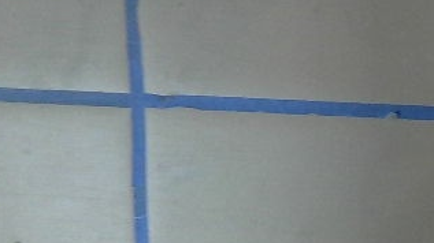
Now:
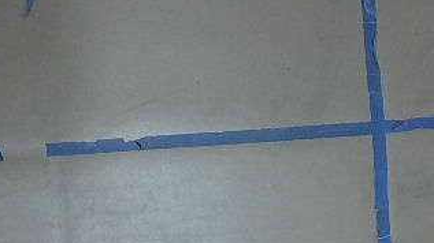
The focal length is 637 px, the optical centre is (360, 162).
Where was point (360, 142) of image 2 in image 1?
[119, 114]
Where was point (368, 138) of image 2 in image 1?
[127, 111]
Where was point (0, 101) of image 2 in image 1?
out of view
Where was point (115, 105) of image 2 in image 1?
out of view
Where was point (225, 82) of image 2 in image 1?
out of view
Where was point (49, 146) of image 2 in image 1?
out of view
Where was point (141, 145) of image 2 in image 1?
out of view
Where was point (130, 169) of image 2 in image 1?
out of view
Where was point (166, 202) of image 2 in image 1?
out of view
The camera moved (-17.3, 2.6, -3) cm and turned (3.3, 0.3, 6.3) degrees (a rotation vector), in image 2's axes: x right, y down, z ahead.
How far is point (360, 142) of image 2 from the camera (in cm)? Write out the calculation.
Same point in image 1: (119, 114)
Lens distortion: small
Corrected for the turn = (119, 114) rotated by (-3.3, -0.3, -6.3) degrees = (114, 178)
Parallax in x = 114 − 360 = -246 px
Pixels from centre = 114 − 360 = -246 px
Depth = (focal length × move right − pixels from centre × move ahead) ÷ parallax = (637 × (-17.3) − (-246) × (-3)) ÷ (-246) = (-11020.1 − 738) ÷ (-246) = -11758.1 ÷ (-246) = 47.8 cm
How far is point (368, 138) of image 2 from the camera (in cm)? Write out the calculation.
Same point in image 1: (127, 111)
Lens distortion: small
Corrected for the turn = (127, 111) rotated by (-3.3, -0.3, -6.3) degrees = (121, 174)
Parallax in x = 121 − 368 = -247 px
Pixels from centre = 121 − 360 = -239 px
Depth = (focal length × move right − pixels from centre × move ahead) ÷ parallax = (637 × (-17.3) − (-239) × (-3)) ÷ (-247) = (-11020.1 − 717) ÷ (-247) = -11737.1 ÷ (-247) = 47.5 cm
